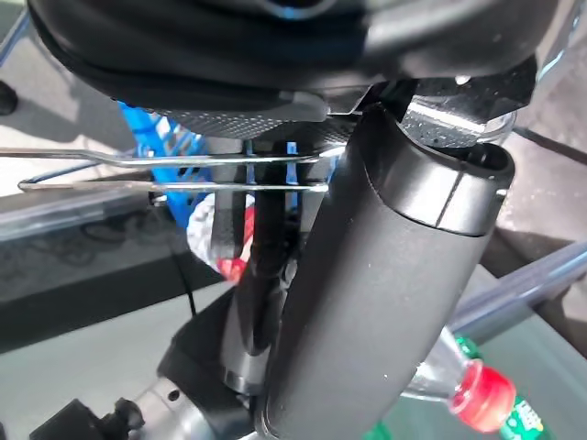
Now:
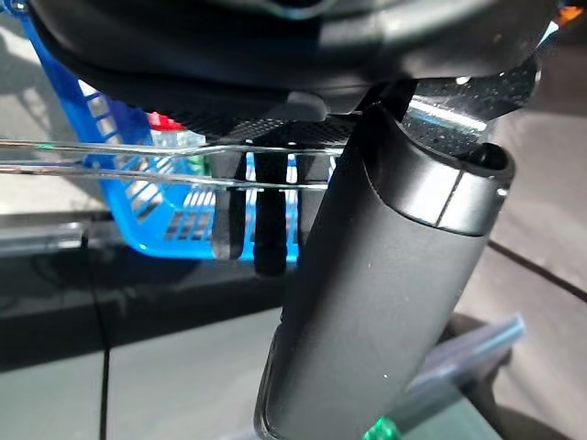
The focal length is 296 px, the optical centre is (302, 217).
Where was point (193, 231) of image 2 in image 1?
hidden
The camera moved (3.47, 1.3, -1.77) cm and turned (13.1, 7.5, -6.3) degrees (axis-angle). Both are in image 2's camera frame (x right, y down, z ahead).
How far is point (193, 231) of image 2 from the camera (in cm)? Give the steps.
Same point in image 1: hidden, so can't triangulate
Depth by eye ~ 39.1 cm
